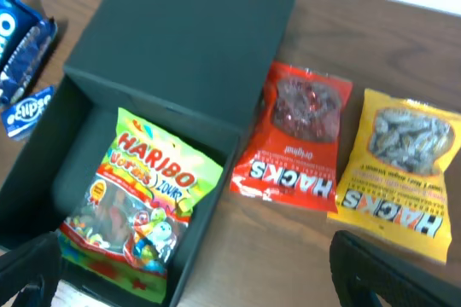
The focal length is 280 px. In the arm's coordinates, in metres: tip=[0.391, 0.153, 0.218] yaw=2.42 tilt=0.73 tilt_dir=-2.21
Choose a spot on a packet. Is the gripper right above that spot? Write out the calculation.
Packet: pixel (392, 197)
Going straight down, the gripper lands at: (207, 241)
Offset right in the picture: about 0.193 m
Offset up in the picture: about 0.044 m
Picture right, in the arm's axes = (cos(yaw), sin(yaw)) = (cos(2.42), sin(2.42)) = (-0.751, 0.661)
Picture up, in the arm's axes = (-sin(yaw), cos(yaw)) = (-0.661, -0.751)
Move = offset right * picture right + offset up * picture up = 0.193 * (-0.751, 0.661) + 0.044 * (-0.661, -0.751) = (-0.174, 0.095) m
New position = tip + move = (0.391, 0.153) + (-0.174, 0.095) = (0.217, 0.248) m
Distance to move = sqrt((-0.174)^2 + 0.095^2) = 0.198 m
Lined up (within 0.02 m)? 0.198 >= 0.02, so no
